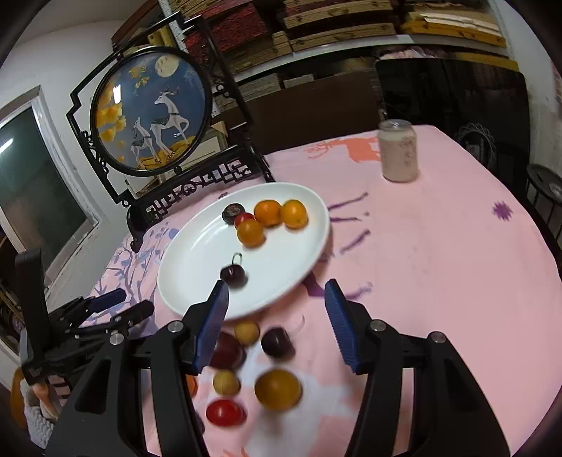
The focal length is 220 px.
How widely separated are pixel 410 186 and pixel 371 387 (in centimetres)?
31.6

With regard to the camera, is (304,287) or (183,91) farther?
(183,91)

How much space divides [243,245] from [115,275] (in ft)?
1.252

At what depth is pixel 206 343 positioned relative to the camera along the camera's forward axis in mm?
75

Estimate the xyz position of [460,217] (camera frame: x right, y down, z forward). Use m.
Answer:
(0.230, -0.015, 0.201)

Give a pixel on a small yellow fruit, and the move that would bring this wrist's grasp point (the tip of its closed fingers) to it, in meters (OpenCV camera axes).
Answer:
[247,332], offset (-0.031, 0.062, 0.059)

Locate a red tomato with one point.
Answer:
(225, 413)

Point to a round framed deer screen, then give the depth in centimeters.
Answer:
[151,113], 36.2 centimeters

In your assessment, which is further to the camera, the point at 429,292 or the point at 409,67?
the point at 409,67

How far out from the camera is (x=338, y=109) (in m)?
0.918

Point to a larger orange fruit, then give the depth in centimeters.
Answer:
[278, 389], 12.8 centimeters

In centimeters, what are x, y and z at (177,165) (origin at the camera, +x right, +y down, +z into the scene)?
(-23.1, -14.7, 44.5)

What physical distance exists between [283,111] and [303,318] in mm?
1070

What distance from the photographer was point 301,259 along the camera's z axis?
0.251m

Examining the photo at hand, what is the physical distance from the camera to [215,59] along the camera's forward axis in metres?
0.327

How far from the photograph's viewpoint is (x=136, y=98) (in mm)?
331

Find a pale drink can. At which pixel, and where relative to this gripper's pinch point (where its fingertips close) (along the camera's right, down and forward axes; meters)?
[399,150], offset (0.176, -0.152, 0.137)

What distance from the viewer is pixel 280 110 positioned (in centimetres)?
100.9

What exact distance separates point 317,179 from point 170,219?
36.2 centimetres

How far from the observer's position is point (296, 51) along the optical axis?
2.558 ft

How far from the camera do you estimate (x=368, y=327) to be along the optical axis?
7.2 centimetres

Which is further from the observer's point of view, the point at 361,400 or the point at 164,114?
the point at 164,114

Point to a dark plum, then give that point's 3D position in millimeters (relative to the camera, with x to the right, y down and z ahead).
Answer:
(228,352), at (-44, 109, 167)
